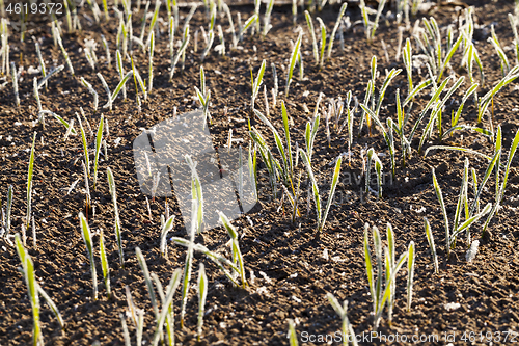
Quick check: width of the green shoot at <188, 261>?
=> 4 millimetres
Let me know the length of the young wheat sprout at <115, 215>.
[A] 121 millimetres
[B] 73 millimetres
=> [B]
